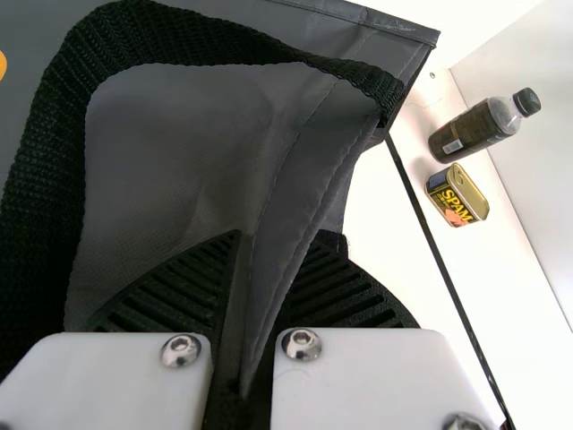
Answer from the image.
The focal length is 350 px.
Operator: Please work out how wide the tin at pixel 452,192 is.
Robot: 0.094 m
